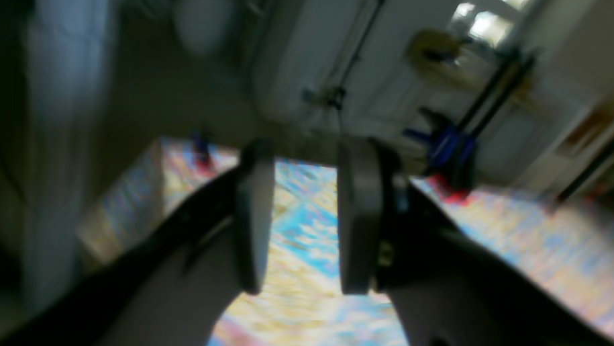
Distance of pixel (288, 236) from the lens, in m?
0.367 m.
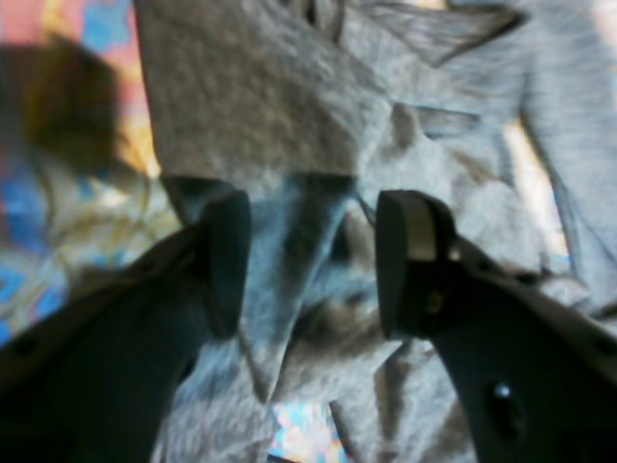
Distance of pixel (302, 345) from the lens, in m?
0.176 m.
